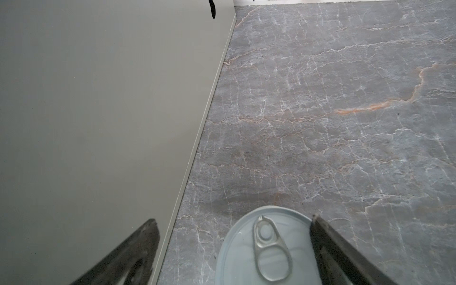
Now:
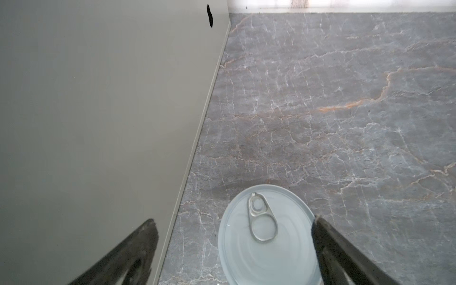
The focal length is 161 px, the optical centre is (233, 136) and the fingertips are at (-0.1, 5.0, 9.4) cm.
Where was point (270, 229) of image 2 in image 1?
[281, 266]
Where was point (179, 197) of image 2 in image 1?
[176, 210]
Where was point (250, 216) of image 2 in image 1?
[256, 247]
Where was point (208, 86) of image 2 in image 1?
[210, 85]
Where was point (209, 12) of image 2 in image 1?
[212, 4]
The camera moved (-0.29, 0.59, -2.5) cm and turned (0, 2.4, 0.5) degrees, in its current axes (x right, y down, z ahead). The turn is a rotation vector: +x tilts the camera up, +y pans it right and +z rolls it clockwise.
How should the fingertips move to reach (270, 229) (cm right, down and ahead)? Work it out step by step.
Match in image 1: (281, 266)
Lens distortion: small
Corrected for the turn = (281, 266) rotated by (0, -2.4, -0.5) degrees = (275, 264)
Parallax in y = 264 − 229 = 35 px
Pixels from centre = 264 − 136 = 128 px
Depth = (focal length × move down − pixels from centre × move ahead) ÷ parallax = (161 × 0.59 − 128 × (-2.5)) ÷ 35 = (94.99 − (-320)) ÷ 35 = 414.99 ÷ 35 = 11.9 cm
Right of the camera ≈ 2.7 cm
Down from the camera ≈ 6.4 cm
Offset = (right, down, depth) − fingertips = (2.7, 6.4, 11.9) − (-0.1, 5.0, 9.4) = (2.8, 1.4, 2.5) cm
Between the fingers? no
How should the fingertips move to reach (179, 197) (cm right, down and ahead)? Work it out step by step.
Match in image 1: (176, 210)
Lens distortion: small
Corrected for the turn = (176, 210) rotated by (0, -2.4, -0.5) degrees = (169, 212)
Parallax in y = 212 − 197 = 15 px
Pixels from centre = 212 − 136 = 76 px
Depth = (focal length × move down − pixels from centre × move ahead) ÷ parallax = (161 × 0.59 − 76 × (-2.5)) ÷ 15 = (94.99 − (-190)) ÷ 15 = 284.99 ÷ 15 = 19.0 cm
Right of the camera ≈ -6.4 cm
Down from the camera ≈ 6.7 cm
Offset = (right, down, depth) − fingertips = (-6.4, 6.7, 19.0) − (-0.1, 5.0, 9.4) = (-6.3, 1.7, 9.6) cm
Between the fingers? no
